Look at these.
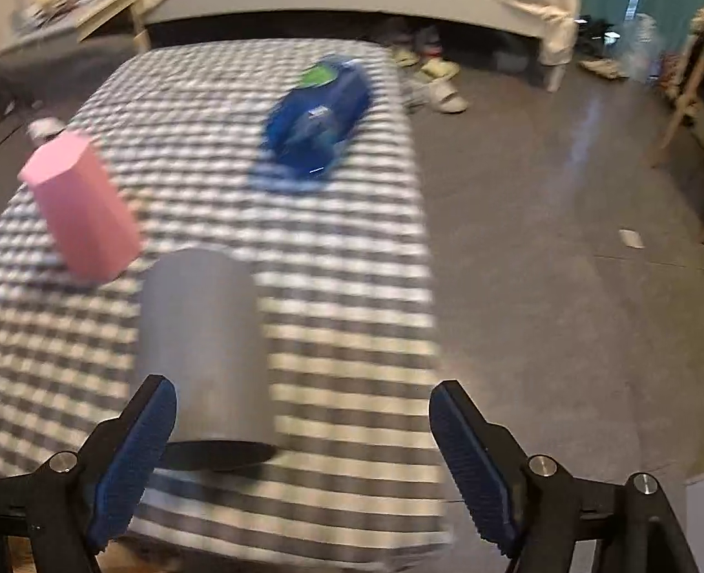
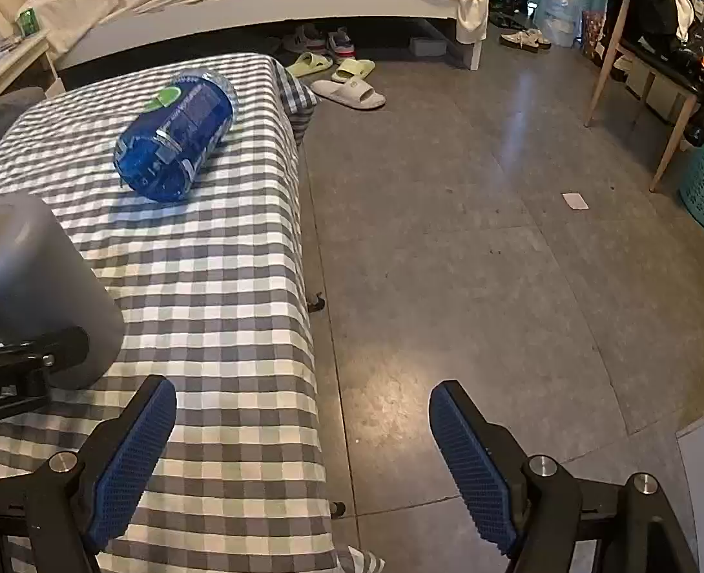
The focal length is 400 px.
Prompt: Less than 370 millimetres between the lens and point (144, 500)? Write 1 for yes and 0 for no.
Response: 1

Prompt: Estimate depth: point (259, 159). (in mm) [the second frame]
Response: 317 millimetres.

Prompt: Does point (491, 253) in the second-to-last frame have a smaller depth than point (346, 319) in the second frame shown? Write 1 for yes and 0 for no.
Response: 0

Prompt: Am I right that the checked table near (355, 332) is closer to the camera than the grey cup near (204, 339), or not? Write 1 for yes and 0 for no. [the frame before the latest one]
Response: 0

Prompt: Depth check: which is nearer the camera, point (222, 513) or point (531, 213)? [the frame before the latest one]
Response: Point (222, 513).

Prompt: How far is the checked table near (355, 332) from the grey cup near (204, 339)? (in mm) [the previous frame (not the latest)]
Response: 104 millimetres.

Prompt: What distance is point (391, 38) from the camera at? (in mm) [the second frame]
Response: 1716 millimetres.

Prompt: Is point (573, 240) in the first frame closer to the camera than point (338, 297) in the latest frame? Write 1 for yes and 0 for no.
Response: 0

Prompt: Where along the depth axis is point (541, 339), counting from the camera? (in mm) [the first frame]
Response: 844 millimetres.

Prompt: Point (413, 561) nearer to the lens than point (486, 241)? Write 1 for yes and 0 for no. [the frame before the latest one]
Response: 1

